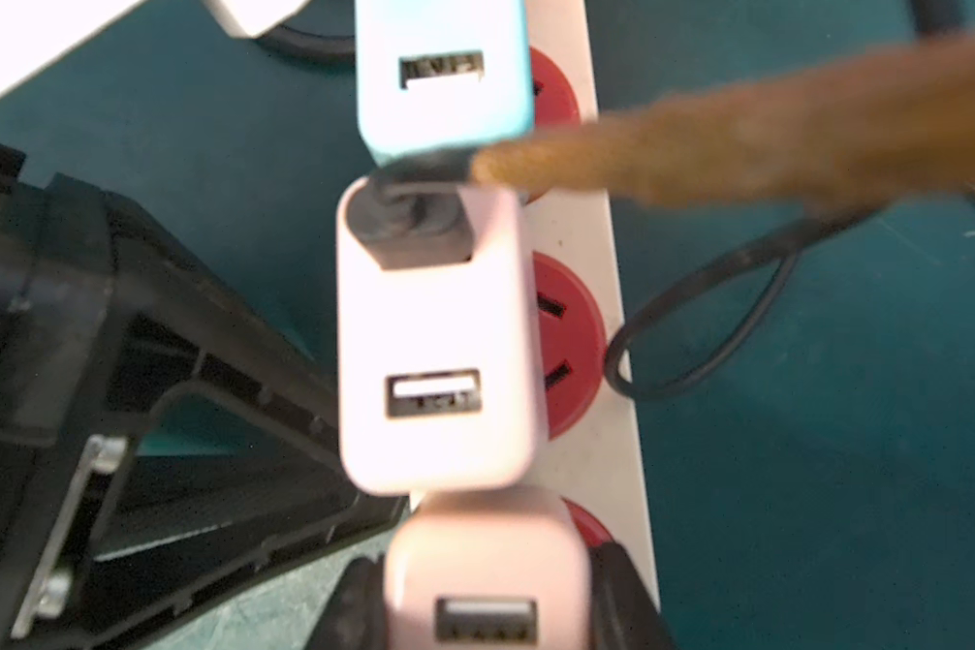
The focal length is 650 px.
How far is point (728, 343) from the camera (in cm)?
16.1
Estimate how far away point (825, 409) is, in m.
0.159
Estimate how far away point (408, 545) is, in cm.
8.2
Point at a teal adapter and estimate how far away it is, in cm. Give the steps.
Pixel: (439, 23)
Endpoints: (354, 32), (525, 17)
Size in pixels = √((525 - 354)² + (32 - 17)²) = 172 px
Real size ≈ 2.3 cm
Distance = focal length × real size / size in pixels = 650 × 2.3 / 172 = 8.7 cm
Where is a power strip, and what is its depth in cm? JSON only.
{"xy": [588, 463], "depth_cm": 15.2}
